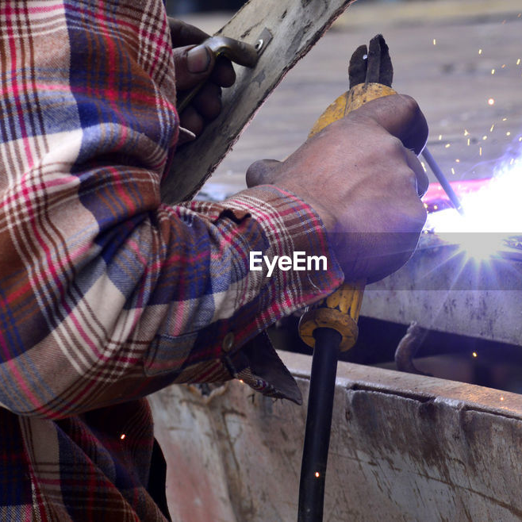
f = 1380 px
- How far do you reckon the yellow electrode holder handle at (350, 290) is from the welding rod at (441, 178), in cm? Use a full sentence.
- As the crow flies, the yellow electrode holder handle at (350, 290) to the welding rod at (441, 178) is 19.2 centimeters.
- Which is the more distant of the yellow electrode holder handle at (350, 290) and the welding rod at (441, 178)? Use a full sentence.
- Between the yellow electrode holder handle at (350, 290) and the welding rod at (441, 178), the more distant from the lens is the welding rod.
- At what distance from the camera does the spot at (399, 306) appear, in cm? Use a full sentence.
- From the lens, the spot at (399, 306) is about 103.2 centimeters away.
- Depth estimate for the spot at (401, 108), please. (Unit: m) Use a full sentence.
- The spot at (401, 108) is at a depth of 0.861 meters.
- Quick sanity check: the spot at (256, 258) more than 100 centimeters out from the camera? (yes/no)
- no
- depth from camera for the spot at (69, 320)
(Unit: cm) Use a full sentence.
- The z-distance from the camera to the spot at (69, 320) is 70.8 centimeters.
